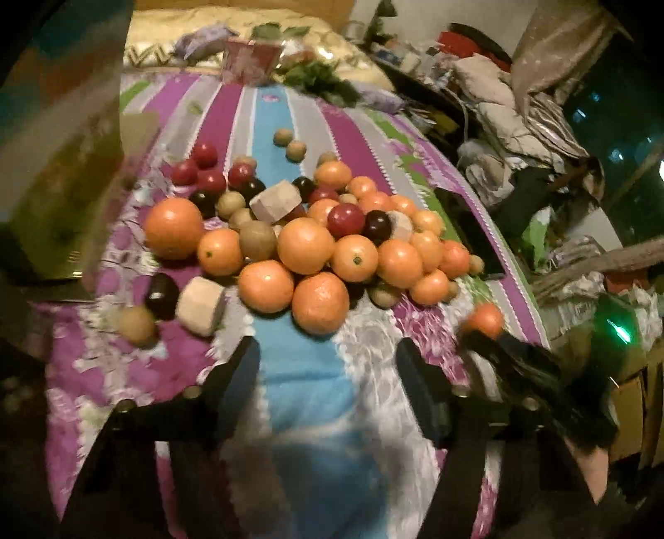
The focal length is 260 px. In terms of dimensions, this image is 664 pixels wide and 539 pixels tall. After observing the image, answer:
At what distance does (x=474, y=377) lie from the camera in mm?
209

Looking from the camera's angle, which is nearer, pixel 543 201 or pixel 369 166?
pixel 369 166

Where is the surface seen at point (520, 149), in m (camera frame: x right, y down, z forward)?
(0.913, -0.618, 0.862)

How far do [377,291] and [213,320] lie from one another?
13.0 cm

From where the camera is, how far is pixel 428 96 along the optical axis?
0.979 meters

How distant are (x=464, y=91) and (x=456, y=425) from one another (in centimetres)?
170.5

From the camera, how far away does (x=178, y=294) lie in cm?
14.4

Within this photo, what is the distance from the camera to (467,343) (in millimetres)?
205

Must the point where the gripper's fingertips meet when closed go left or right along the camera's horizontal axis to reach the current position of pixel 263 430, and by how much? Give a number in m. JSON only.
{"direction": "left", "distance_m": 0.041}

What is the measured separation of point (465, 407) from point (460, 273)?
192 millimetres

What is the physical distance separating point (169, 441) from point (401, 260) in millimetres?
180

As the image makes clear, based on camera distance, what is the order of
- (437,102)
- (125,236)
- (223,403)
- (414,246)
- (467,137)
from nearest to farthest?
(223,403), (125,236), (414,246), (437,102), (467,137)

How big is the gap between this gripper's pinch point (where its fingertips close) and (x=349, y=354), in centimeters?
5.5

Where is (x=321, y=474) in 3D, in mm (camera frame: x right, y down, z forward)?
(-6, 121, 122)

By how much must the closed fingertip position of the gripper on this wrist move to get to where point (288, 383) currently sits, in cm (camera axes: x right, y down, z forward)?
(-2.8, 3.4, 2.4)

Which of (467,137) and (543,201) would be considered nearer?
(543,201)

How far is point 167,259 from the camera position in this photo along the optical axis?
5.96 inches

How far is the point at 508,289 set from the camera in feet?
1.030

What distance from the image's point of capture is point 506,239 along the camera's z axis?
104.4 centimetres

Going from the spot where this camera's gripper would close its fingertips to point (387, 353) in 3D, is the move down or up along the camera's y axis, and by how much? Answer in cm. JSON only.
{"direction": "down", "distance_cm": 2.5}

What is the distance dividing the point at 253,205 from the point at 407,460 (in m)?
0.214

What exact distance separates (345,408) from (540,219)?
133.0cm

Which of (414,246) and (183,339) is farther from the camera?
(414,246)

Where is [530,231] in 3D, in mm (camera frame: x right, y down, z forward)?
(968, -220, 946)

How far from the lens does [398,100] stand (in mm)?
559

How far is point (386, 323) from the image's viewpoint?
20.9 cm

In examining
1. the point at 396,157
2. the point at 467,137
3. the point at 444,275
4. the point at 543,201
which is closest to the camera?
the point at 444,275
